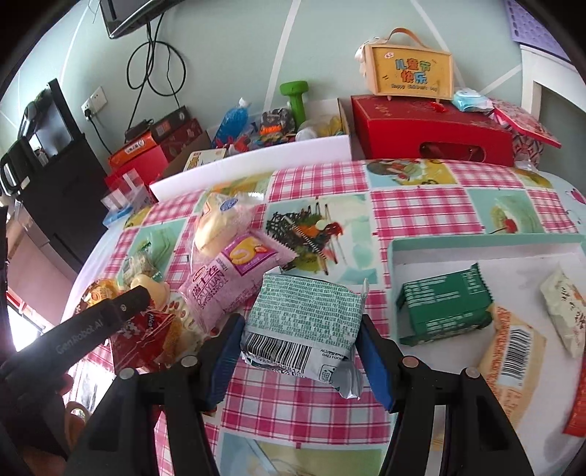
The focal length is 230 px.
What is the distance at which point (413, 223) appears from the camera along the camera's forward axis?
8.27 inches

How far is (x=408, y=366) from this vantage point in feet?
0.23

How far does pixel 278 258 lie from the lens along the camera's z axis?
7.72 inches

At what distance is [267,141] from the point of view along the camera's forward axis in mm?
455

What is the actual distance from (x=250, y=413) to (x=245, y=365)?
0.133ft

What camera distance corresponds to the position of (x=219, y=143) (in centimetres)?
49.9

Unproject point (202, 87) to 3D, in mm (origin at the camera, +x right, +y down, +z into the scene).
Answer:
(-273, -497, 471)

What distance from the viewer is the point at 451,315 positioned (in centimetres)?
12.2

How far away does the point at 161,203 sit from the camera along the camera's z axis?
36.1cm

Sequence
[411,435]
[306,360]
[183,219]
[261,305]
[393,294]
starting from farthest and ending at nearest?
[183,219] → [393,294] → [261,305] → [306,360] → [411,435]

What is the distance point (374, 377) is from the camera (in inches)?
3.07

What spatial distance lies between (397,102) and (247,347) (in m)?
0.54

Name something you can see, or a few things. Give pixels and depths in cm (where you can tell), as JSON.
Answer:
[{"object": "pale green wrapped packet", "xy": [304, 319], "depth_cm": 10.7}, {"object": "teal tray", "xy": [475, 243], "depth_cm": 15.4}, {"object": "green dumbbell", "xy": [296, 96], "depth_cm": 45.7}, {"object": "yellow gift case", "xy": [410, 72]}, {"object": "orange barcoded packet", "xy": [513, 348]}]

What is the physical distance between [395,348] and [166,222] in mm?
355

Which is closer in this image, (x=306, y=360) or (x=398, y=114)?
(x=306, y=360)

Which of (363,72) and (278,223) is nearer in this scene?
(278,223)

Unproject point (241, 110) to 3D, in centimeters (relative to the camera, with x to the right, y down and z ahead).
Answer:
(-14.2, -37.8, 47.1)

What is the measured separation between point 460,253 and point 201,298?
0.23 metres
